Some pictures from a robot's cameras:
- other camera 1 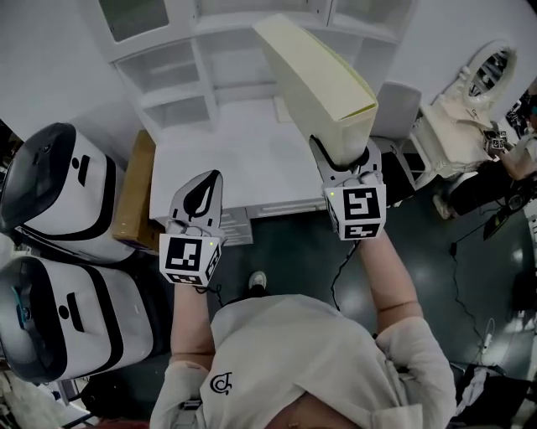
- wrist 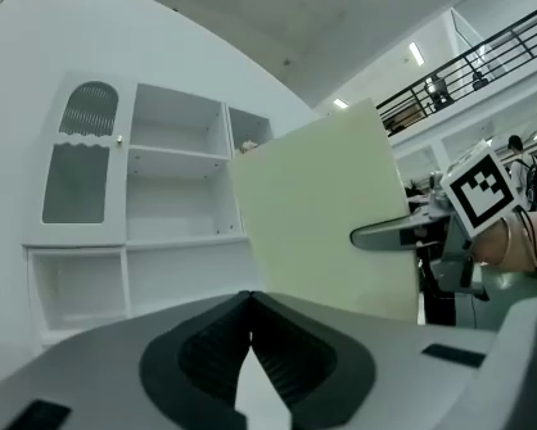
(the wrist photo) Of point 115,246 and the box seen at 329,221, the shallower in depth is the box seen at 329,221.
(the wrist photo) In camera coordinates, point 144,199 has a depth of 27.6 inches.
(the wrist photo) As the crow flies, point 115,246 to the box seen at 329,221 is 20.9 inches.
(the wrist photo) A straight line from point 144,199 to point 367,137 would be 31.2 inches long.
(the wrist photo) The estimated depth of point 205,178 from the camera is 34.6 inches.
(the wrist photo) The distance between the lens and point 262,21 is 115.0 inches.
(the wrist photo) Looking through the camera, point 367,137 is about 9.8 inches away.
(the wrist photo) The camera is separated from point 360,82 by 183.8 inches.
